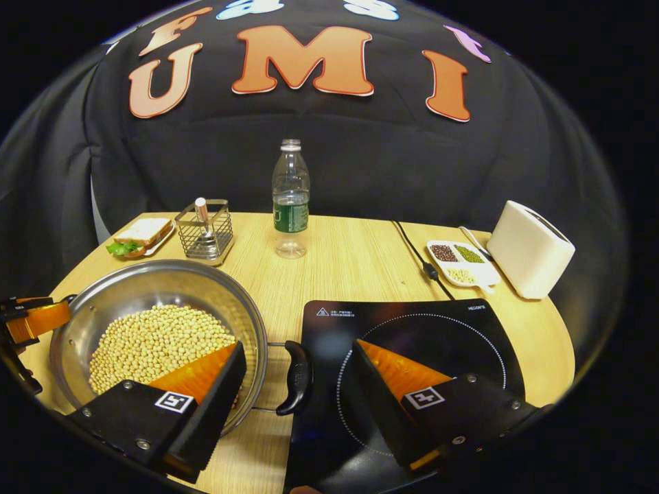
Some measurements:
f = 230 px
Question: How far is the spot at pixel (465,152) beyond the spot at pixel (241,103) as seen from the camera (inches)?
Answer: 3.6 inches

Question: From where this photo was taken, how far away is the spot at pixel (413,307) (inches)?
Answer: 9.9 inches

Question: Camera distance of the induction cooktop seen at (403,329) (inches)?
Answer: 8.7 inches

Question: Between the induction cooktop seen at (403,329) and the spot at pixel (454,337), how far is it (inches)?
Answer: 2.7 inches

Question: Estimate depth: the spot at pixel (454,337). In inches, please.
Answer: 8.1 inches

